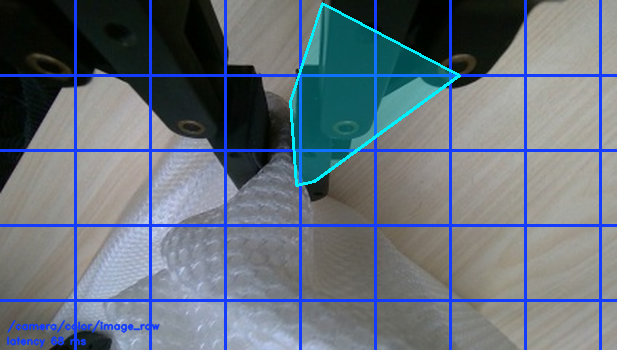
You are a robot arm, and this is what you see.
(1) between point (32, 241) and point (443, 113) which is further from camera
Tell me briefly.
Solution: Point (32, 241) is further away.
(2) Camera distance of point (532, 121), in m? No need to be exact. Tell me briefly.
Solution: Its depth is about 0.15 meters.
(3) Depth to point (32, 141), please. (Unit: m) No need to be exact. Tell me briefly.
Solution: It's about 0.17 meters away.
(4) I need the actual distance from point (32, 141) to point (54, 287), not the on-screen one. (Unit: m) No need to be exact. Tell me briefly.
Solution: About 0.10 meters, straight-line.
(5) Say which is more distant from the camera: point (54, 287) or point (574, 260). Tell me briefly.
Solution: I'd go with point (54, 287).
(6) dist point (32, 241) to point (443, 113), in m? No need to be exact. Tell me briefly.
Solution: Close to 0.25 meters.
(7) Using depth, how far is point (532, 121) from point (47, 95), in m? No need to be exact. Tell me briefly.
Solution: Around 0.26 meters, point to point.
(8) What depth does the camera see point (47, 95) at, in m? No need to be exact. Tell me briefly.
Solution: Around 0.17 meters.
